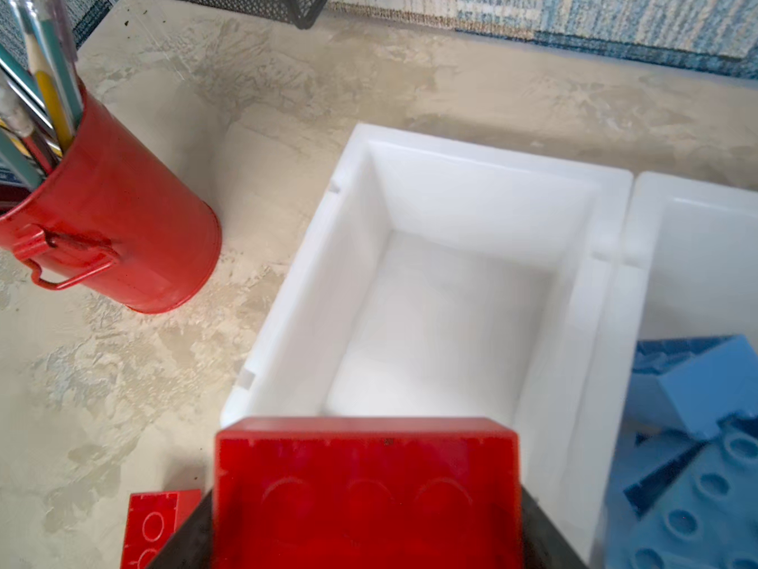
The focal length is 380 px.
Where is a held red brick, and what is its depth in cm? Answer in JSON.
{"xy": [367, 512], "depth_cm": 6.7}
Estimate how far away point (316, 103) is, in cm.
30.6
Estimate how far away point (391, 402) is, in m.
0.211
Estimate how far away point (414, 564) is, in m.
0.066
